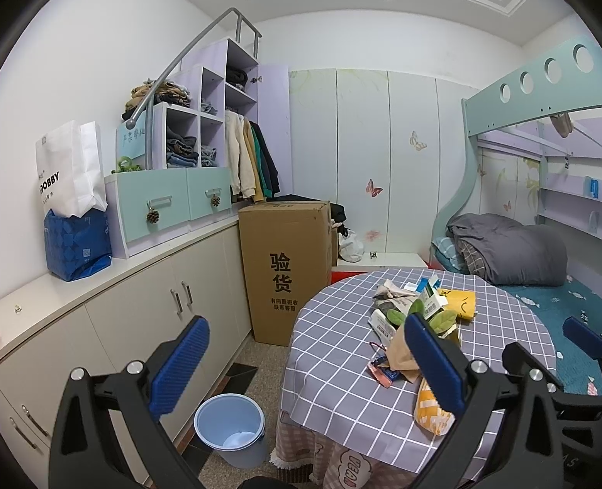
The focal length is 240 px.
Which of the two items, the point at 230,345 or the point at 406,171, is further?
the point at 406,171

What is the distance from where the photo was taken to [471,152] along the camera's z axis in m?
1.396

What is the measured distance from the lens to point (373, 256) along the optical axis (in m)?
1.712

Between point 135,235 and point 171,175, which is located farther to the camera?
point 171,175

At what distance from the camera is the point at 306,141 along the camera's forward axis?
1708 millimetres

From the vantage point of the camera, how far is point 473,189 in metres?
1.491

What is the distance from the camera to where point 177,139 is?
0.872 meters

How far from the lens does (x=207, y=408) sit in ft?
2.190

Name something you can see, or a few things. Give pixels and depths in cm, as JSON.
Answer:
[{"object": "light blue bin", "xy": [231, 428], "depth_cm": 72.8}]

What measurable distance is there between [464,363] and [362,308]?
0.438 metres

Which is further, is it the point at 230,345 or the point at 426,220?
the point at 426,220

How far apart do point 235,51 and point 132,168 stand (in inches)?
44.64

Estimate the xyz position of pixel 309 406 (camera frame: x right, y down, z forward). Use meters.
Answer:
(0.010, 0.219, 0.268)

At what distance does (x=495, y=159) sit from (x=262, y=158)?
1.835m

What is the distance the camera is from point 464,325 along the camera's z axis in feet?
1.229

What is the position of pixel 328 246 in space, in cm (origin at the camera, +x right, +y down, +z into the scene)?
(15.3, 1.2, 130.4)

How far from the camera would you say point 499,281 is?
38.45 inches

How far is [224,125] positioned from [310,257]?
909mm
